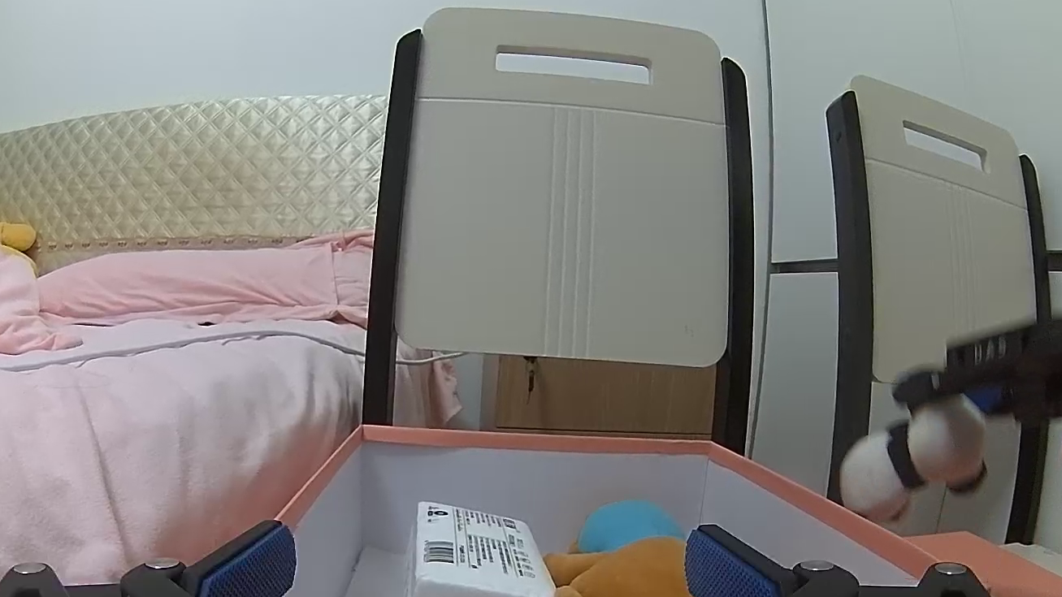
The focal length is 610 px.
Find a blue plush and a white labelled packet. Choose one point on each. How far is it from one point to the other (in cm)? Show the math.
Blue plush: at (629, 525), depth ≈ 43.1 cm
White labelled packet: at (478, 568), depth ≈ 34.5 cm
Offset across the image ≈ 10.9 cm
Depth offset = 43.1 - 34.5 = 8.6 cm
Total distance = sqrt(offset across the image^2 + depth offset^2) = sqrt(10.9^2 + 8.6^2) = 13.9 cm
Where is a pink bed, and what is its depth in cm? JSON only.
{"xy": [46, 406], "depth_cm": 22.3}
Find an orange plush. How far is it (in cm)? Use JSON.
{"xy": [631, 589], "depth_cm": 32.4}
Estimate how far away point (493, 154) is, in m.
0.520
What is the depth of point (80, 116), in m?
1.241
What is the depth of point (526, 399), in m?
0.942
